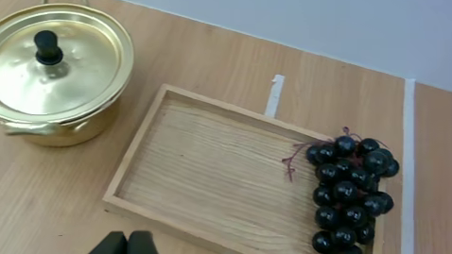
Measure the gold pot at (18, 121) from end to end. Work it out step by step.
True size ≈ 16.7 cm
Endpoints: (2, 18), (109, 124)
Size in pixels = √((109 − 2)² + (124 − 18)²) = 151 px
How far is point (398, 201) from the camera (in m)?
0.388
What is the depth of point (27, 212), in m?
0.367
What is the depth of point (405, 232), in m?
0.370
